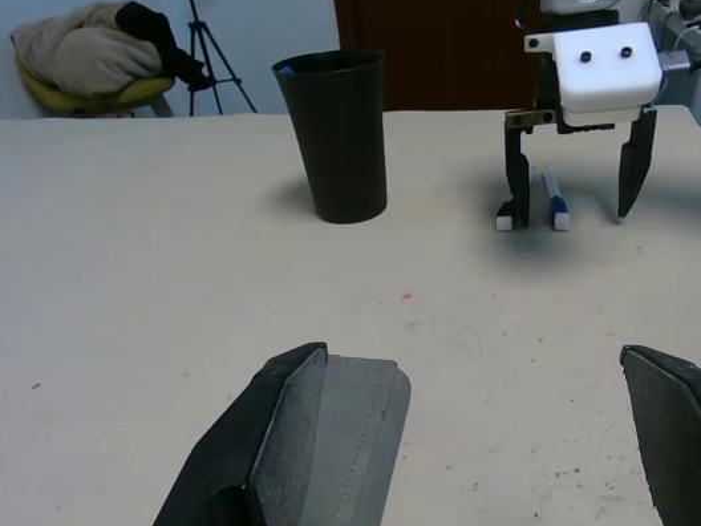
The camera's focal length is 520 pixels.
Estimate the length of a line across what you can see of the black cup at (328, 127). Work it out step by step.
Real span ~ 13.0 cm
Endpoints: (327, 52), (331, 221)
Span in pixels = sqrt((331 - 327)**2 + (221 - 52)**2) = 169 px
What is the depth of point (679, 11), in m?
1.315
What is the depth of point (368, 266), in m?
0.355
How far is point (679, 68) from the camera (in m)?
0.284
